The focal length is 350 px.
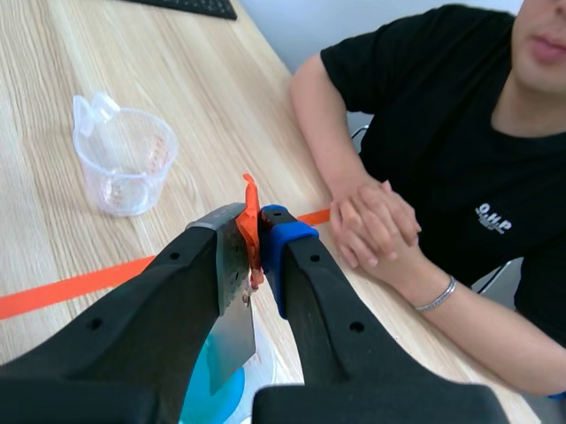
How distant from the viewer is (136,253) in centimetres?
36.4

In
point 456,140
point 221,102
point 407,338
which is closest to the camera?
point 407,338

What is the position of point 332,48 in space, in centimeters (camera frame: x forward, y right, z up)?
(61.4, 7.9, 28.8)

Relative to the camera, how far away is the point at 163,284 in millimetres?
76

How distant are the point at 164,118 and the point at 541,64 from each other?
0.48 meters

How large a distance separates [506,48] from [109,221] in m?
0.56

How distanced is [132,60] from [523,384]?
739mm

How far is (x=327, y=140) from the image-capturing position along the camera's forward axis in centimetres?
55.7

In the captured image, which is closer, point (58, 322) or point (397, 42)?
point (58, 322)

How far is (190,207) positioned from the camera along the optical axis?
426mm

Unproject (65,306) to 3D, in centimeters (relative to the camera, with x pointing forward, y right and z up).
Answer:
(30.9, -20.1, -8.7)

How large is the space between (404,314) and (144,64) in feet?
1.76

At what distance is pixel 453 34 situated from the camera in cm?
50.9

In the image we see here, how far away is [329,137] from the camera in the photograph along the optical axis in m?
0.56

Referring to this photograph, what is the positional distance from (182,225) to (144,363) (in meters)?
0.35

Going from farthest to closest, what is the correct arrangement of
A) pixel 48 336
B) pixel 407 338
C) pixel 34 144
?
pixel 407 338 → pixel 34 144 → pixel 48 336

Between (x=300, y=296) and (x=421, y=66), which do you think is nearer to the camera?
(x=300, y=296)

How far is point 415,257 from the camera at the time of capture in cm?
45.8

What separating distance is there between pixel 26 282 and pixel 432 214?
0.56 m

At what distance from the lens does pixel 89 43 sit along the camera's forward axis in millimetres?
511

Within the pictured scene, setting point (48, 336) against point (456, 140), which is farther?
point (456, 140)

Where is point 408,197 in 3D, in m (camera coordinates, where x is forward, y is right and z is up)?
(0.613, 0.213, 0.022)

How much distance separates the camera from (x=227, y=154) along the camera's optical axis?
0.51m
